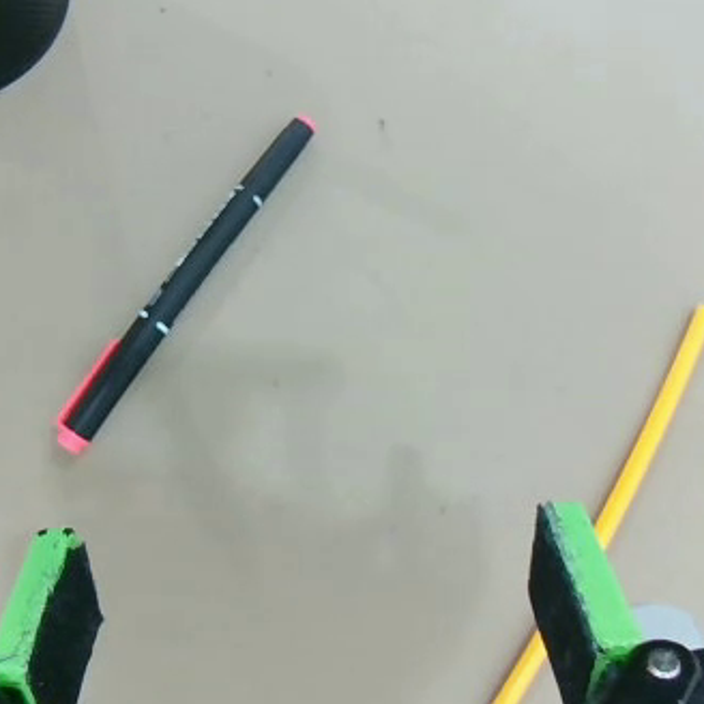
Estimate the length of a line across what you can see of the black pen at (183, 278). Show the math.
Actual size ≈ 13.0 cm
Endpoints: (62, 445), (300, 119)
Size in pixels = √((300 − 62)² + (445 − 119)²) = 404 px
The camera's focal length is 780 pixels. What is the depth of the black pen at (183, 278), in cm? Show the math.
Distance = focal length × actual size / size in pixels = 780 × 13.0 / 404 = 25.1 cm
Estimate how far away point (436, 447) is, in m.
0.254
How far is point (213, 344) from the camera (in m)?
0.248
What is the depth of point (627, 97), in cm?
27.7
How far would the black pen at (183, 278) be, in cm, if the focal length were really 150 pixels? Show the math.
Distance = focal length × actual size / size in pixels = 150 × 13.0 / 404 = 4.8 cm
